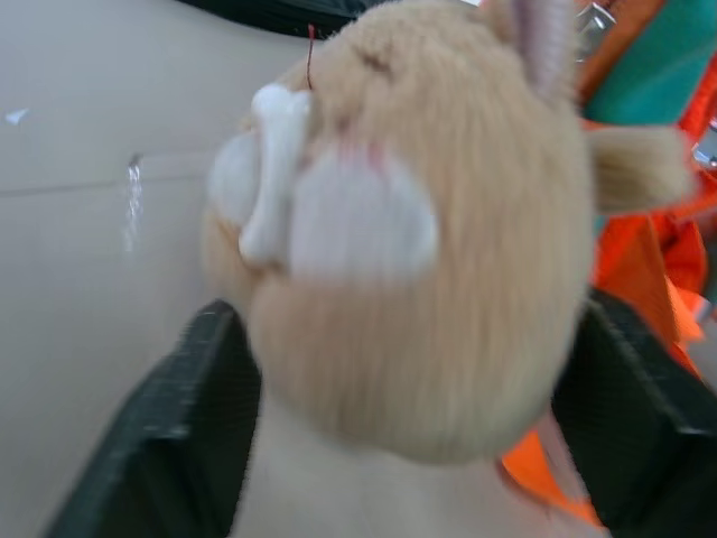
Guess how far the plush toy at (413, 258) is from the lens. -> That's 0.061 m.
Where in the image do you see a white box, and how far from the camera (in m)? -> I can't see the white box here.
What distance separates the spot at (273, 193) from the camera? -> Estimated at 0.071 m.
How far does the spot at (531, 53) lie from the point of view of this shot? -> 0.068 m.
